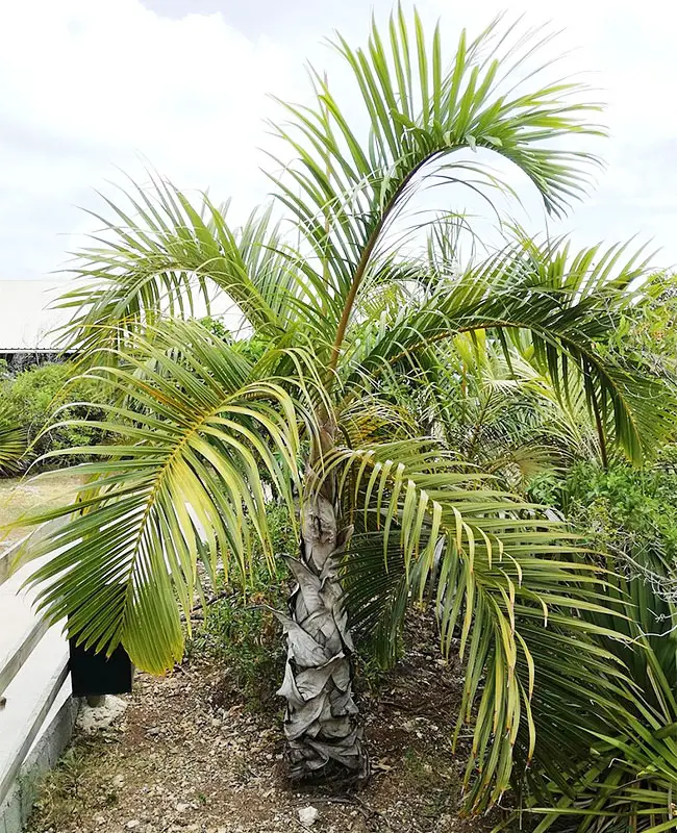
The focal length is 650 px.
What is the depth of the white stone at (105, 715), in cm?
275.8
